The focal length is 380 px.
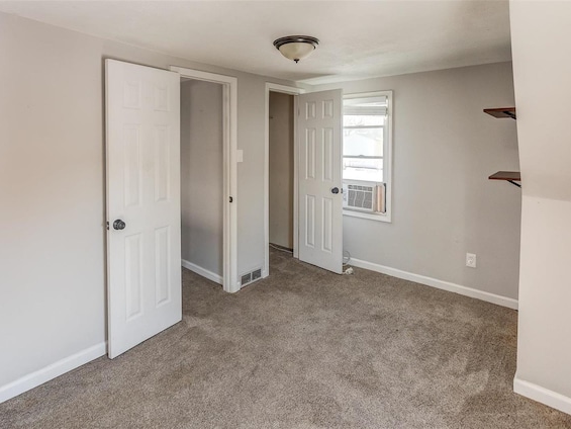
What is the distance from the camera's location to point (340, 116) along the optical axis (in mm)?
3947

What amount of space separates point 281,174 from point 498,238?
8.65ft

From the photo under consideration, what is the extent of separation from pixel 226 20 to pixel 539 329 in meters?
2.39

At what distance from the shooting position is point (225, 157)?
3.48 meters

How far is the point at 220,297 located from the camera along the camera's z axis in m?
3.47

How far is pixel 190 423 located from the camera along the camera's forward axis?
1906mm

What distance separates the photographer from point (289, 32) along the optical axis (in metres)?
2.28

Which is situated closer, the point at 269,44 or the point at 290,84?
the point at 269,44

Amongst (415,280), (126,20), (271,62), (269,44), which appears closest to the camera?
(126,20)

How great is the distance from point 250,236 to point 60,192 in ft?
6.20

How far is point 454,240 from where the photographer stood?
363 centimetres

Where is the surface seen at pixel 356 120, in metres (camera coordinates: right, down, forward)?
(0.79, -1.04, 4.26)

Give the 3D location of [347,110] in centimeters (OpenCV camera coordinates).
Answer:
(69, -117, 429)

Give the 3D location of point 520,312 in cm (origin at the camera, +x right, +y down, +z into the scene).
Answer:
(131, 54, 217)

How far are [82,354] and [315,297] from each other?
6.40 feet

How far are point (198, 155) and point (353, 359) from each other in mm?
2466

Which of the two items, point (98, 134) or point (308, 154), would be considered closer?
point (98, 134)

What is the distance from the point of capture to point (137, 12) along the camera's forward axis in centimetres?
192

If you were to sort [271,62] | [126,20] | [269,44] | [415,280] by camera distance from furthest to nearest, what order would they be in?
1. [415,280]
2. [271,62]
3. [269,44]
4. [126,20]

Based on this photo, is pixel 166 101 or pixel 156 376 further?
pixel 166 101

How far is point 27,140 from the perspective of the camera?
2.03 metres

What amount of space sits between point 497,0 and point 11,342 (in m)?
3.08

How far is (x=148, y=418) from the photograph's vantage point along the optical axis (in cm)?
193
